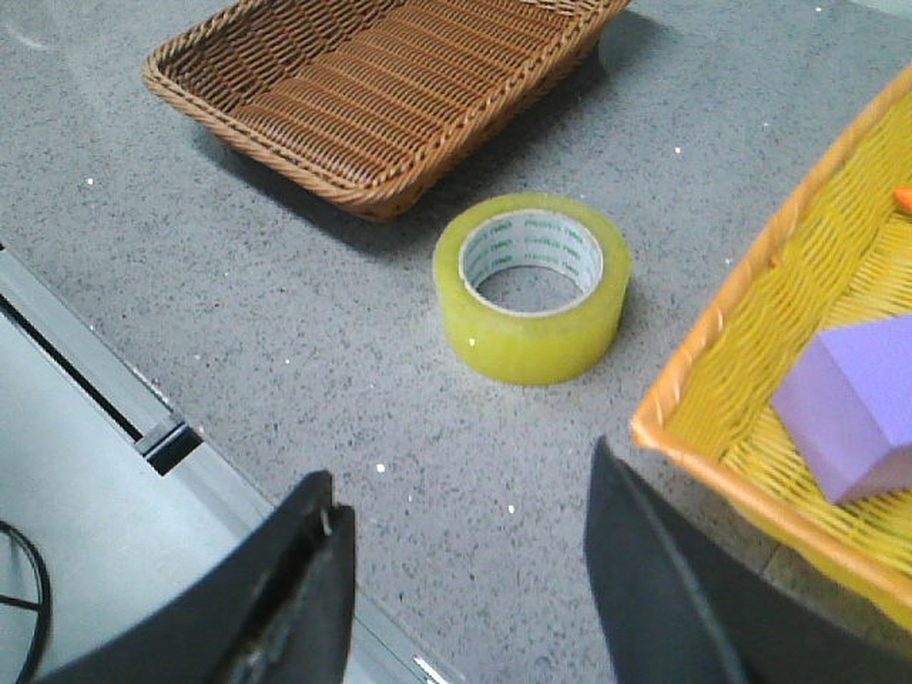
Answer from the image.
I need to line up with the yellow basket at pixel x=828, y=264. How far sideways? Use a full sentence. Measured sideways from the fingers, the position of the yellow basket at pixel x=828, y=264 is 8 inches to the right.
Are the gripper fingertips closer than 5.6 inches to the purple block? Reply YES or NO. NO.
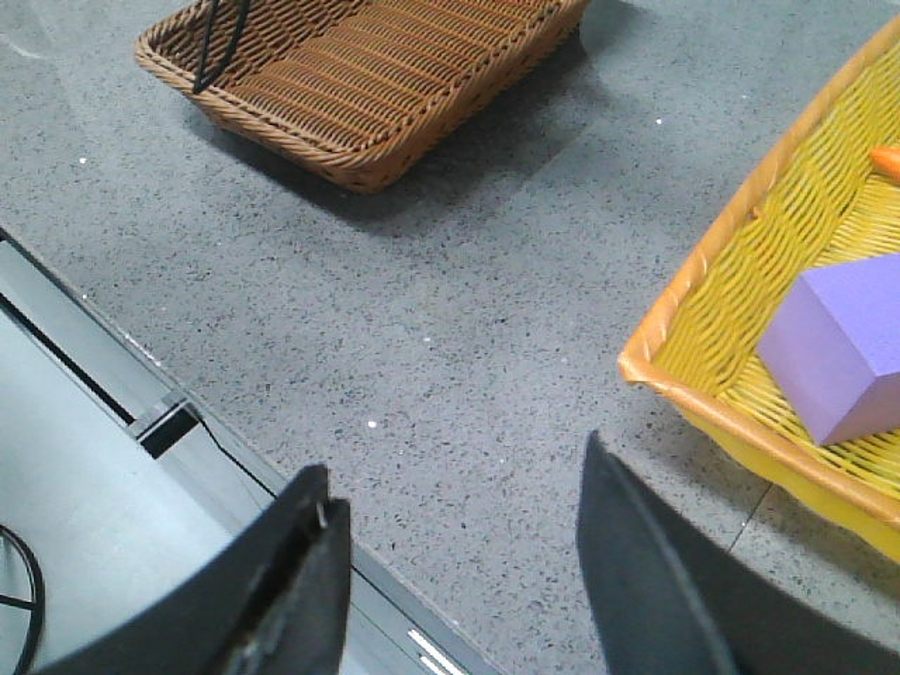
I need to line up with the yellow basket at pixel x=813, y=207. How far sideways? Use a full sentence. Measured sideways from the fingers, the position of the yellow basket at pixel x=813, y=207 is 8 inches to the right.
Are the gripper fingertips closer than 20 inches to the purple block? Reply YES or NO. YES.
